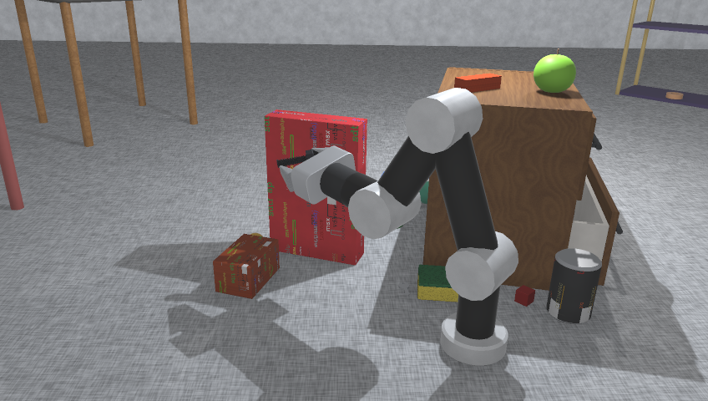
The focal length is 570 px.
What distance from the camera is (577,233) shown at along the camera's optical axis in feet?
3.40

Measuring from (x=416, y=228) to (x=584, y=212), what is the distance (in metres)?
0.36

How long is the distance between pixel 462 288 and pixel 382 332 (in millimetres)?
176

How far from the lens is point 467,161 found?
2.625 feet

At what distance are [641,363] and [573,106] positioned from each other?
0.42 meters

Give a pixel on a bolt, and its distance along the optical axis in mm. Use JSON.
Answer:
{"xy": [295, 160], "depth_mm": 1020}

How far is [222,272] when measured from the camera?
102.2cm

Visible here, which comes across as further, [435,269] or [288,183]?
[435,269]

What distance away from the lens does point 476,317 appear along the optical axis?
85.4 centimetres

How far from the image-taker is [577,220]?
4.151 feet

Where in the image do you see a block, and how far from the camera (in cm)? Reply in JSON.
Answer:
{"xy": [478, 82], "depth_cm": 105.2}

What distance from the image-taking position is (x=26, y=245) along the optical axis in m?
1.20

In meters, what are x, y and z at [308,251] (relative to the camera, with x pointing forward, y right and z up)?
(1.166, -0.093, -0.105)

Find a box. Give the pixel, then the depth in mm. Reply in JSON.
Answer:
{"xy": [297, 215], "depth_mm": 1142}

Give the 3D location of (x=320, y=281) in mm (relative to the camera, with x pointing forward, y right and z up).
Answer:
(1083, -64, -154)

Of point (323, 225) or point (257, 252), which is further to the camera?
point (323, 225)

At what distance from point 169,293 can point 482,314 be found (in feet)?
1.83

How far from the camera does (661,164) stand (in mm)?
1739

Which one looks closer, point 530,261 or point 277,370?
point 277,370

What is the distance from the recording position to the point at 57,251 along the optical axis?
3.853ft
